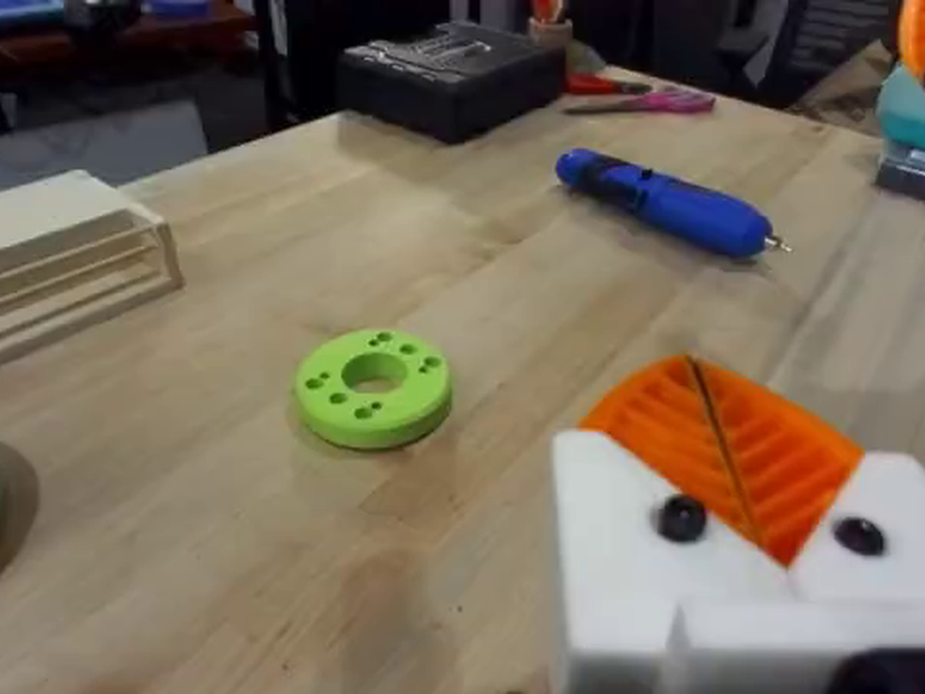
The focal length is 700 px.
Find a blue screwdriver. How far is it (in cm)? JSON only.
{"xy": [690, 211], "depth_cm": 57.8}
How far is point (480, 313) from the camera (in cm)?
49.9
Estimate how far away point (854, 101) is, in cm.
151.5
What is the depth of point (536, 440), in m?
0.404
